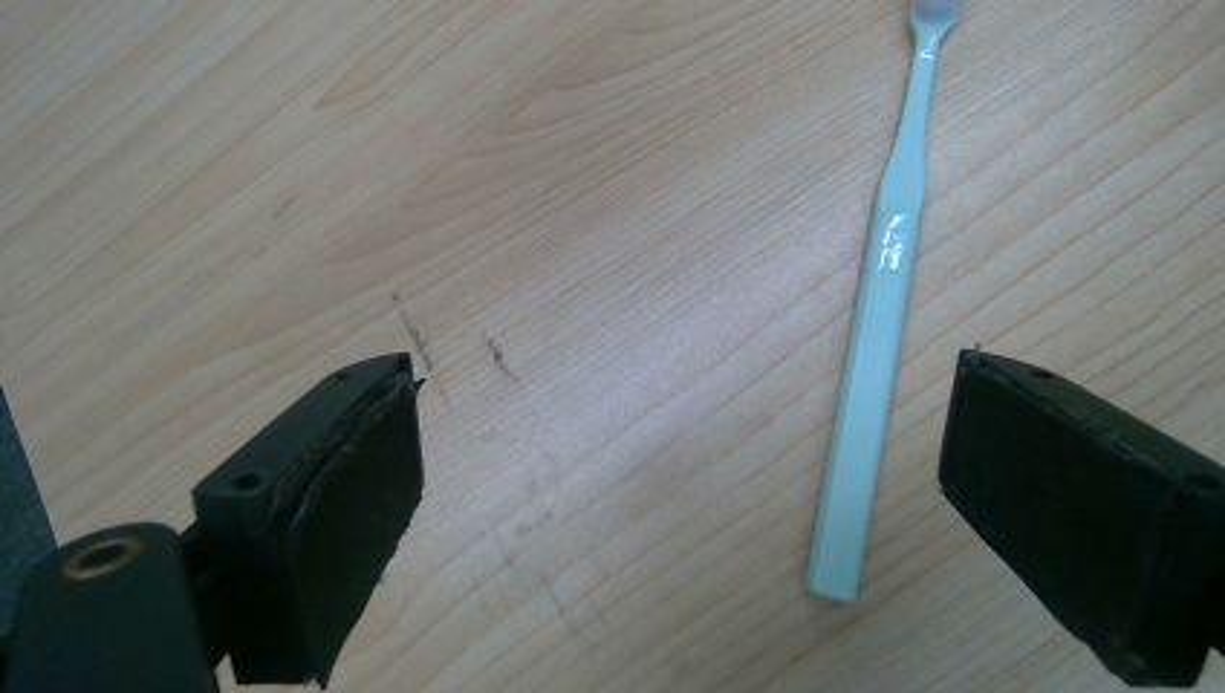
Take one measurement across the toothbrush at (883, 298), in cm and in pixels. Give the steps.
Actual size ~ 1.2 cm
Endpoints: (860, 294), (905, 302)
Size in pixels = sqrt((905 - 860)**2 + (302 - 294)**2) = 46 px
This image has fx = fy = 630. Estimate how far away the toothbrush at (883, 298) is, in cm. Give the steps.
Depth = focal length * actual size / size in pixels = 630 * 1.2 / 46 = 16.4 cm
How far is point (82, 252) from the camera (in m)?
0.238
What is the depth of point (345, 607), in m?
0.072
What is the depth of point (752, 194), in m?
0.183
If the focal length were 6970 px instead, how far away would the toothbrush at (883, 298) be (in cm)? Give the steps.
Depth = focal length * actual size / size in pixels = 6970 * 1.2 / 46 = 181.8 cm
